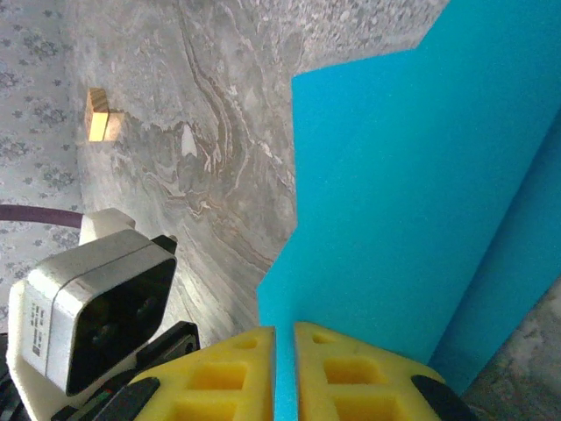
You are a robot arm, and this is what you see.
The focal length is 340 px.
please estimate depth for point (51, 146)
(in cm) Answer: About 60.9 centimetres.
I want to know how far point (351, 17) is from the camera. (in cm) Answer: About 9.0 centimetres.
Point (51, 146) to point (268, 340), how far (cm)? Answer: About 68.5 centimetres.
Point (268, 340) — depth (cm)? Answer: About 8.1 centimetres.
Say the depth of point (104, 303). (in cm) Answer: About 10.1 centimetres.
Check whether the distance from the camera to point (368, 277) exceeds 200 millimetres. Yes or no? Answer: No.
